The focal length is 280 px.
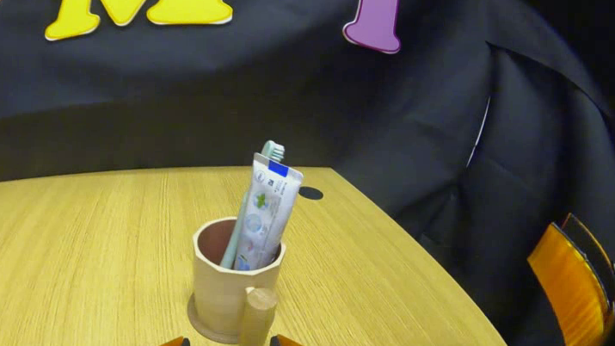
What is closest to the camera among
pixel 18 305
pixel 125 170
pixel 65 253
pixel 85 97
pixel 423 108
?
pixel 18 305

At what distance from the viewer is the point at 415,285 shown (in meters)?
0.36

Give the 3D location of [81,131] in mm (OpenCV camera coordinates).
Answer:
(-414, -122, 394)

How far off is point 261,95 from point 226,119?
0.296ft

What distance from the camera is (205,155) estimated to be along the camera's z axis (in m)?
0.54

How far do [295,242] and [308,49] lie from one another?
1.429 ft

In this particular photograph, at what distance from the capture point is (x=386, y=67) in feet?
2.02

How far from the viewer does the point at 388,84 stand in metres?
0.64

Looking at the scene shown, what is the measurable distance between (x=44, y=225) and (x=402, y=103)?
80.9 centimetres

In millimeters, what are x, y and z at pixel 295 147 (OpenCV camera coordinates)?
(-25, -65, 618)

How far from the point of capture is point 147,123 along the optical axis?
0.46 meters

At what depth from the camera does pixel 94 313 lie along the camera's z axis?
0.18 metres

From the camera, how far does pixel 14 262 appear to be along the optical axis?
0.605ft

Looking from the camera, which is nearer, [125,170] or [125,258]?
[125,258]

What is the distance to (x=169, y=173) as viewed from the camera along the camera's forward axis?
51.9 cm

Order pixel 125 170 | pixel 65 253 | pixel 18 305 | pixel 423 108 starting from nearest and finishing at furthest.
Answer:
pixel 18 305 < pixel 65 253 < pixel 125 170 < pixel 423 108

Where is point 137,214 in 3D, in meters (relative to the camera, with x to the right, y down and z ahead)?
(-0.262, 0.065, 0.363)

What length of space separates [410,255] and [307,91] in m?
0.41

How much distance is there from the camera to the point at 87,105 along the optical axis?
382 mm

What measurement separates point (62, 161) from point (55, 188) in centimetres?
7.0

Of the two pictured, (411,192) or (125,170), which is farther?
(411,192)

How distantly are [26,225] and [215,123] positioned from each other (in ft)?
1.35

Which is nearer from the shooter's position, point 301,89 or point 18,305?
point 18,305
